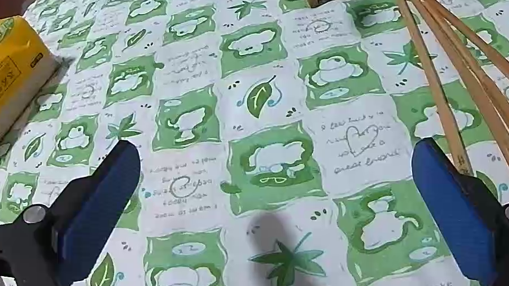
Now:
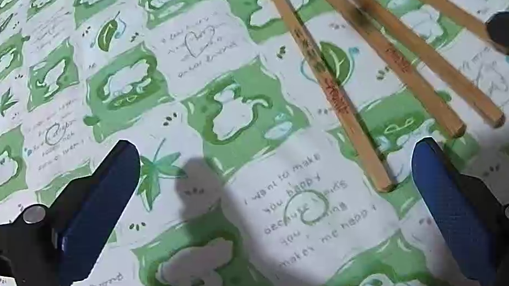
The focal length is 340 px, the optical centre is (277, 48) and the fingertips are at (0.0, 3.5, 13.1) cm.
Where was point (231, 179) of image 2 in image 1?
out of view
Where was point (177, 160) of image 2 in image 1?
[319, 257]
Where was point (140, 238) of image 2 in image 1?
out of view
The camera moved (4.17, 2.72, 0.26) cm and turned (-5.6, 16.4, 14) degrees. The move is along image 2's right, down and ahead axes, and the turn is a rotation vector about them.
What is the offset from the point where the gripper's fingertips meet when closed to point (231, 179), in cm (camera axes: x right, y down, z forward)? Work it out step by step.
Match in image 1: out of view, so can't triangulate
Depth by eye ~ 12.3 cm
Right of the camera ~ -1.7 cm
Down from the camera ~ 5.0 cm
Offset = (right, down, depth) - fingertips = (-1.7, 5.0, 12.3) - (0.0, 3.5, 13.1) = (-1.7, 1.5, -0.8) cm
Between the fingers? maybe
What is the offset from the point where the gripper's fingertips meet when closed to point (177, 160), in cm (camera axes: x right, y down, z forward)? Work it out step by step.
Match in image 1: (319, 257)
Lens distortion: too large to triangulate
Depth by eye ~ 13.1 cm
Right of the camera ~ -4.1 cm
Down from the camera ~ 4.6 cm
Offset = (right, down, depth) - fingertips = (-4.1, 4.6, 13.1) - (0.0, 3.5, 13.1) = (-4.1, 1.1, 0.0) cm
Between the fingers? maybe
